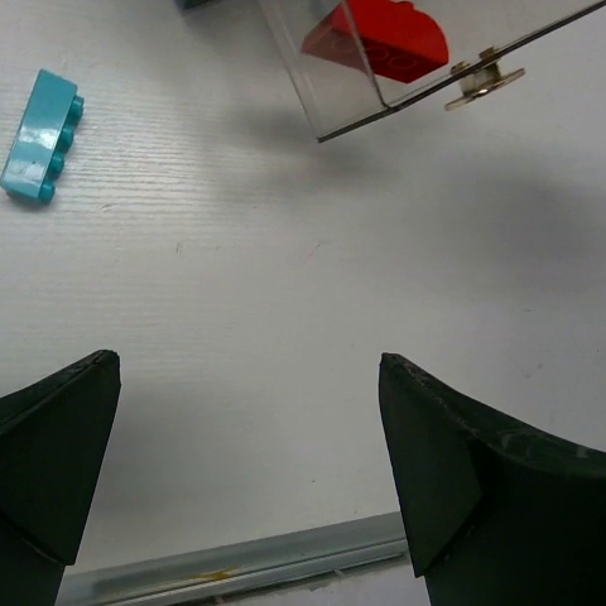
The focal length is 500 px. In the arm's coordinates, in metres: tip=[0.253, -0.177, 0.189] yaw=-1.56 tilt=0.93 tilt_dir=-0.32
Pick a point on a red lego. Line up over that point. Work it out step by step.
Red lego: at (404, 43)
Going straight down, the gripper lands at: (147, 328)
Error right in the image ≈ 0.093 m
Error up in the image ≈ 0.135 m
Image right, in the arm's axes = (cos(yaw), sin(yaw)) = (cos(-1.56), sin(-1.56)) = (0.011, -1.000)
Image up, in the arm's axes = (-sin(yaw), cos(yaw)) = (1.000, 0.011)
Move = error right * image right + error up * image up = 0.093 * (0.011, -1.000) + 0.135 * (1.000, 0.011) = (0.136, -0.092) m
Target = tip + move = (0.253, -0.177) + (0.136, -0.092) = (0.389, -0.269) m
Length of the move = sqrt(0.136^2 + (-0.092)^2) = 0.164 m
Lined up before moving (within 0.02 m)? 0.164 >= 0.02, so no
